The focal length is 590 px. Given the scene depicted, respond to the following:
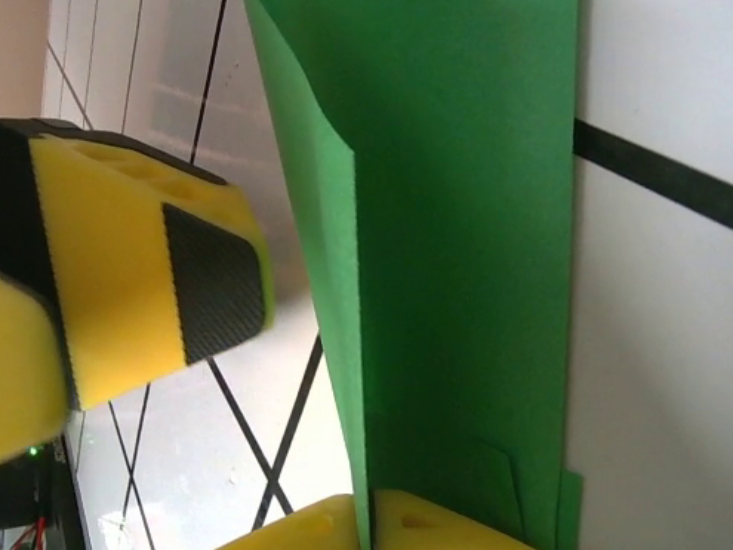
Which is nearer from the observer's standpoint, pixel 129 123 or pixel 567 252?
pixel 567 252

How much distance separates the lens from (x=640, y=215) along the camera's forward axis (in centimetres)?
6.9

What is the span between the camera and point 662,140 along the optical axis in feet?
0.22

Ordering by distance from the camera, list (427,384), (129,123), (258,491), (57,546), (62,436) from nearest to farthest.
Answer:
(427,384), (258,491), (129,123), (57,546), (62,436)

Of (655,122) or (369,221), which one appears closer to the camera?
(655,122)

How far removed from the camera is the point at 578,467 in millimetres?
74

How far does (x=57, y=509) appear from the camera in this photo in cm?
36.4

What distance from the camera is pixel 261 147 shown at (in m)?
0.15

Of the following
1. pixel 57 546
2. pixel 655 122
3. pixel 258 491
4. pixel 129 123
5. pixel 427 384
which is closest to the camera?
pixel 655 122

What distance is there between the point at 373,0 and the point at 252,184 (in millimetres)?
65

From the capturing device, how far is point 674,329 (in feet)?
0.21

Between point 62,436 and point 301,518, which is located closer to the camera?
point 301,518

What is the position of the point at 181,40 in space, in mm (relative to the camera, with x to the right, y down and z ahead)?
(-65, -83, 210)

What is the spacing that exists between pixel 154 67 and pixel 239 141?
0.318 ft

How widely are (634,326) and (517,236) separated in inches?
0.78

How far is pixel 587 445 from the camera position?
0.07m

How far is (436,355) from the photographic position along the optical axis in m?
0.09

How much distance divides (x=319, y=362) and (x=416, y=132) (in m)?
0.06

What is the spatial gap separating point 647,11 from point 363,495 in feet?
0.21

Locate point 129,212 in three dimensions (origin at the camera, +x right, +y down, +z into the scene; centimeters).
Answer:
(-4.3, -1.1, 10.6)

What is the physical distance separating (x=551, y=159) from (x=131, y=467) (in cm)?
24.0

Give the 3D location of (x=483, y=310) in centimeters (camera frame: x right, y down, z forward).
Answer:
(1.7, 0.5, 8.5)

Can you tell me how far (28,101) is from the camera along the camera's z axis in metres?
0.54
